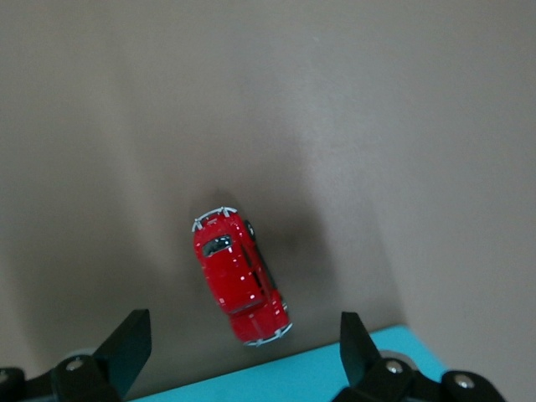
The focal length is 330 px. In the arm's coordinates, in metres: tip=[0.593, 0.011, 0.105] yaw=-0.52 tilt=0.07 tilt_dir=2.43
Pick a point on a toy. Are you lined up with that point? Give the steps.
Toy: pixel (243, 286)
Spot straight below the gripper: (263, 267)
Gap right in the picture ≈ -0.013 m
Gap up in the picture ≈ -0.009 m
Picture right, in the arm's axes = (cos(yaw), sin(yaw)) = (cos(-0.52), sin(-0.52)) = (0.868, -0.497)
Picture up, in the arm's axes = (-sin(yaw), cos(yaw)) = (0.497, 0.868)
Move = gap right · picture right + gap up · picture up = -0.013 · (0.868, -0.497) + (-0.009) · (0.497, 0.868) = (-0.016, -0.001) m
Target = tip + move = (0.593, 0.011) + (-0.016, -0.001) = (0.577, 0.010) m
Length of the move = √((-0.016)² + (-0.001)²) = 0.016 m
Lined up (within 0.02 m)? 0.016 < 0.02, so yes
